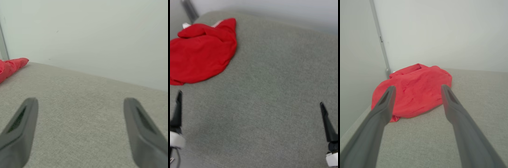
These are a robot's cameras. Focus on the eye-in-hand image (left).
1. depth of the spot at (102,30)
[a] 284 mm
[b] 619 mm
b
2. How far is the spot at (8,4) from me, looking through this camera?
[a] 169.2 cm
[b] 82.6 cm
b
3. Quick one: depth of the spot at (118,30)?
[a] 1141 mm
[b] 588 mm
b
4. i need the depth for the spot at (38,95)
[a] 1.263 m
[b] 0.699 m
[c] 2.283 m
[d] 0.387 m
d
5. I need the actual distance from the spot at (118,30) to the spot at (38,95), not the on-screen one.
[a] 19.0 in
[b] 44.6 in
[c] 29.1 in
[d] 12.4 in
d
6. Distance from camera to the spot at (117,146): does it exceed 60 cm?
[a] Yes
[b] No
b
